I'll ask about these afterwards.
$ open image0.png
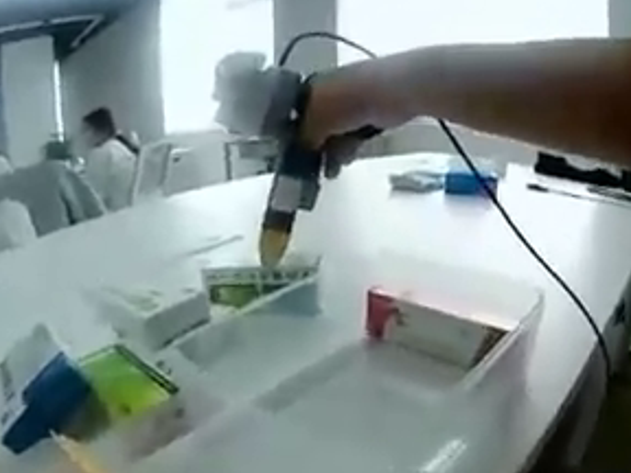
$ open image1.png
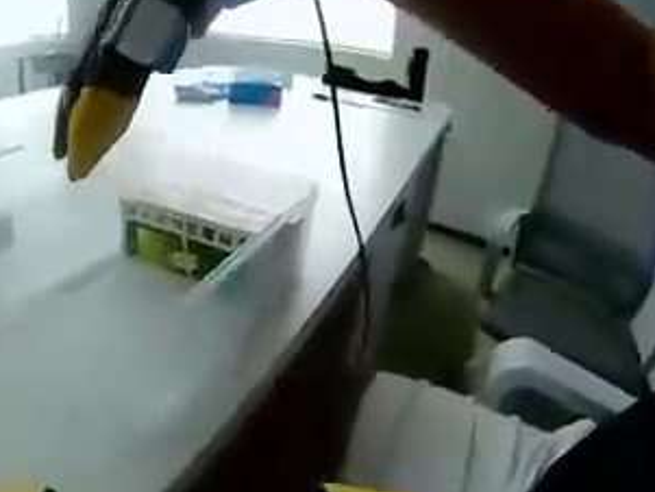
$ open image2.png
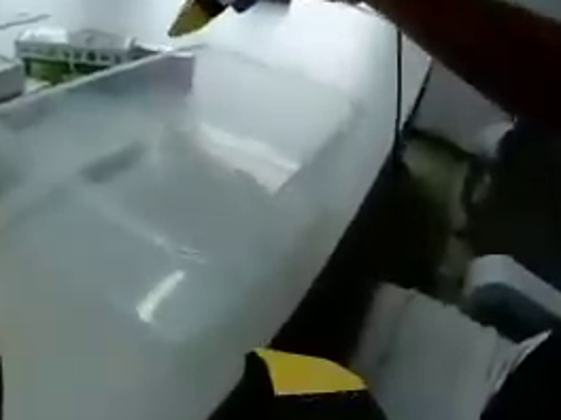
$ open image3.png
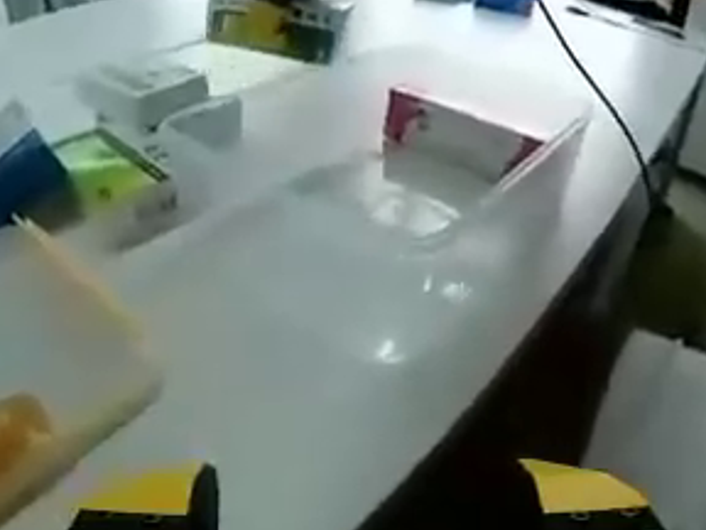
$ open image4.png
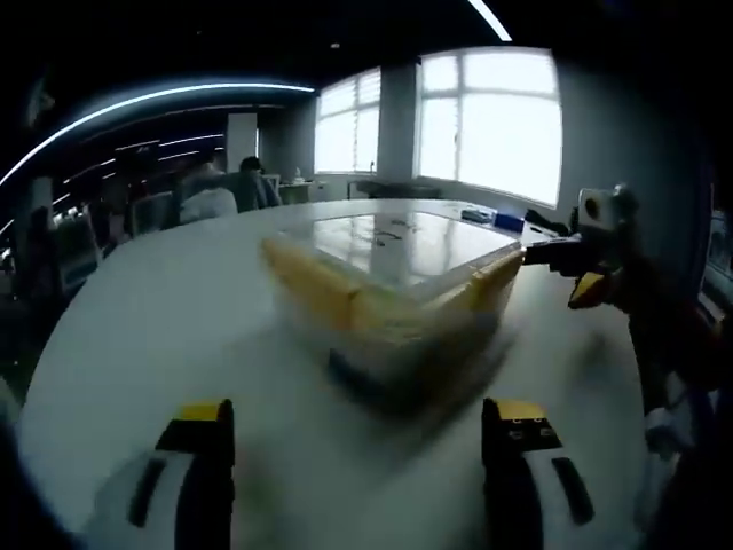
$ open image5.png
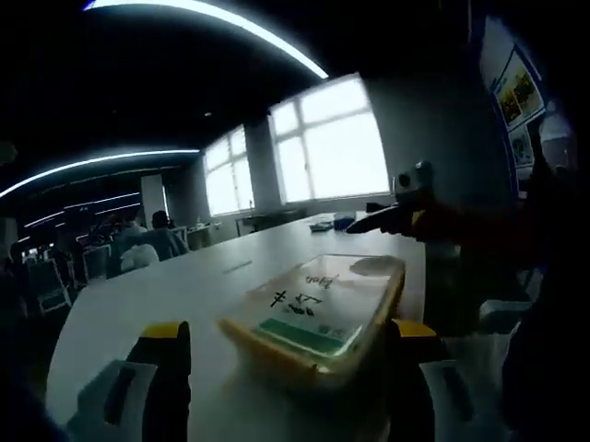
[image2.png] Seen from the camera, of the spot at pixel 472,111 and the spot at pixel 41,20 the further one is the spot at pixel 472,111.
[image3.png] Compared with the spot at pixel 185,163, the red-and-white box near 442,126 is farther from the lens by 6.6 cm.
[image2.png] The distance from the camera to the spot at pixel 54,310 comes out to 20.7 cm.
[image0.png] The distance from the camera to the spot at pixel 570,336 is 39.3 cm.
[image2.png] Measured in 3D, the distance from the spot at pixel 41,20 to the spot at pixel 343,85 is 49.3 cm.
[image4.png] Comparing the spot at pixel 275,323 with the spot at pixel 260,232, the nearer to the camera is the spot at pixel 275,323.
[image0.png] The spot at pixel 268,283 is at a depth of 47.1 cm.
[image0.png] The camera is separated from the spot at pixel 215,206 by 111.1 cm.
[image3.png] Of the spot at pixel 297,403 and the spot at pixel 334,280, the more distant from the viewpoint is the spot at pixel 334,280.
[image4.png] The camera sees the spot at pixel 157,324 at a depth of 20.1 cm.
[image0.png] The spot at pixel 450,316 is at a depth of 35.7 cm.
